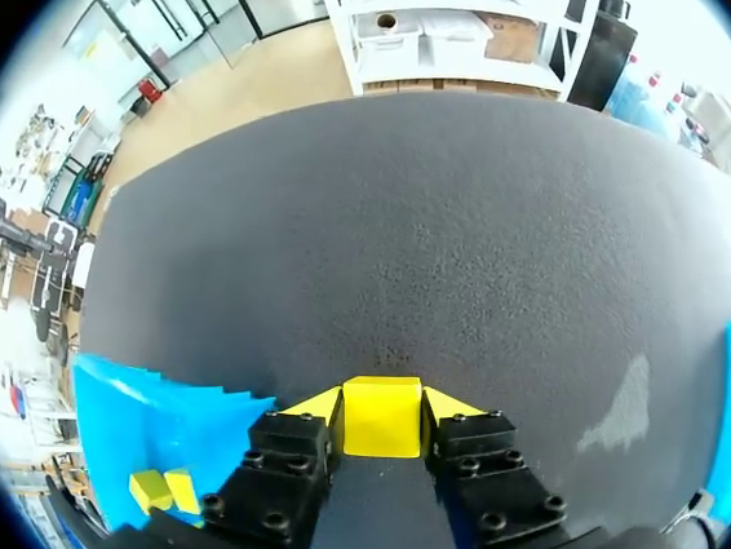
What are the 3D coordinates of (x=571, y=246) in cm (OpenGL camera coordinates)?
(12.4, 1.9, -12.9)

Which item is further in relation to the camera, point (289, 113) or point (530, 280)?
point (289, 113)

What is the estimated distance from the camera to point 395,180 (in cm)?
16.2

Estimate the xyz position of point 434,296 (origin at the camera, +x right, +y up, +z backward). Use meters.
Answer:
(0.036, -0.011, -0.138)

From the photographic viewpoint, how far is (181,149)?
56.82 inches

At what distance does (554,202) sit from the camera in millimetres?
139

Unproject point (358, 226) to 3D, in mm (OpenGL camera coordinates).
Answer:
(-4, 28, -158)

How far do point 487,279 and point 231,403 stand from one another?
14.2 centimetres

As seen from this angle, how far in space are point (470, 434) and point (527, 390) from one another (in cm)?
7.2

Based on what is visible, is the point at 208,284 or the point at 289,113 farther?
the point at 289,113

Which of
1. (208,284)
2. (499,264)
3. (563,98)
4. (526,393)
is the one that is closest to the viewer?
(526,393)

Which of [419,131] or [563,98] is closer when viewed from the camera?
[419,131]

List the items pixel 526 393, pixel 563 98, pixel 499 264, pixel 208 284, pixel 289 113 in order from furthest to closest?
pixel 563 98
pixel 289 113
pixel 208 284
pixel 499 264
pixel 526 393

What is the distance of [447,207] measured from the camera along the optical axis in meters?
0.151

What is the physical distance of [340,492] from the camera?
0.116 meters

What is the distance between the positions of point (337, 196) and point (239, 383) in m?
0.132

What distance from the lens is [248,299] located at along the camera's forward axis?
159 mm

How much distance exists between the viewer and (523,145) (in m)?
0.155

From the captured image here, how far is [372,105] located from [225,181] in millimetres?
134

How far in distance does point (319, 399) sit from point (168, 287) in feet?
0.554

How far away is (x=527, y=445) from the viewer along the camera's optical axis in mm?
104

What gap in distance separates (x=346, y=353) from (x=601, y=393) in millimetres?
153

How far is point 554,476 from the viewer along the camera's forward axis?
9.3 cm
